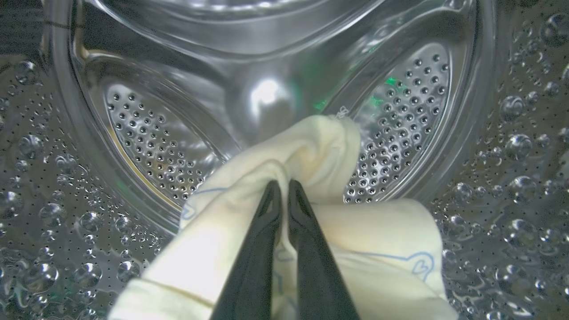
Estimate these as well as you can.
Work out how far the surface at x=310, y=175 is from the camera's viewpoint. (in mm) approximately 117 mm
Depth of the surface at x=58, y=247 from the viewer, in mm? approximately 202 mm
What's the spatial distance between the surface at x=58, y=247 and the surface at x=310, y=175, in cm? approximately 26 cm
